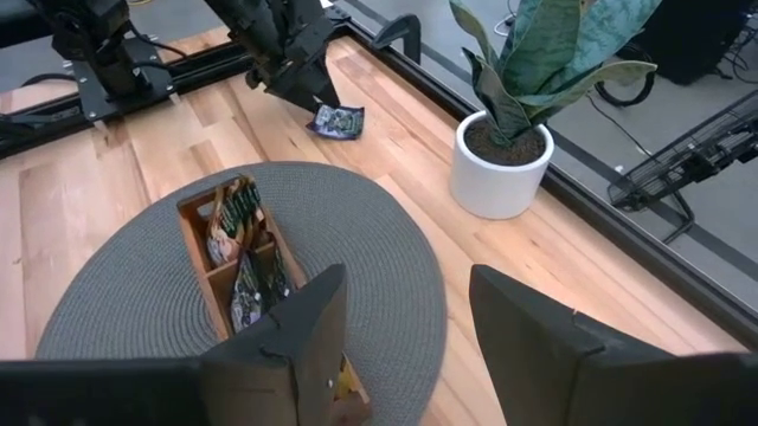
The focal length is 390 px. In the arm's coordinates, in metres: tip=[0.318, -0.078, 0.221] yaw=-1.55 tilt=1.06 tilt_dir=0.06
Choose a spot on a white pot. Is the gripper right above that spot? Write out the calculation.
White pot: at (503, 172)
Spot straight below the gripper: below the image
Gap right in the image ~ 0.098 m
Gap up in the image ~ 0.206 m
Image right, in the arm's axes = (cos(yaw), sin(yaw)) = (cos(-1.55), sin(-1.55)) = (0.021, -1.000)
Image up, in the arm's axes = (-sin(yaw), cos(yaw)) = (1.000, 0.021)
Move = gap right * image right + gap up * image up = 0.098 * (0.021, -1.000) + 0.206 * (1.000, 0.021) = (0.208, -0.094) m
Target = tip + move = (0.318, -0.078) + (0.208, -0.094) = (0.526, -0.172) m
Length of the move = sqrt(0.208**2 + (-0.094)**2) = 0.228 m
Lined up (within 0.02 m)? 0.228 >= 0.02, so no
